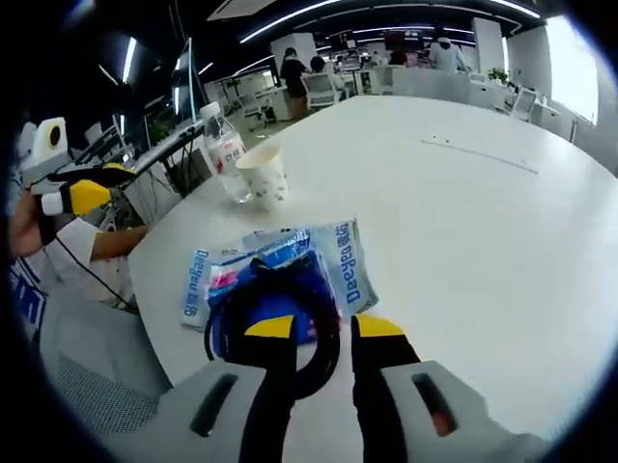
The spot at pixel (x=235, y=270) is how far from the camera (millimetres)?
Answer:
about 202 mm
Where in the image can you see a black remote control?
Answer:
not in view
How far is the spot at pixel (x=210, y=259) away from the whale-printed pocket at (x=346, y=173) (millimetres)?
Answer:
not in the image
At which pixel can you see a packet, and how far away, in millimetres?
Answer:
(x=348, y=260), 179 mm
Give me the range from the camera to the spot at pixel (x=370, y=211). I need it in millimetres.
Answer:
about 247 mm
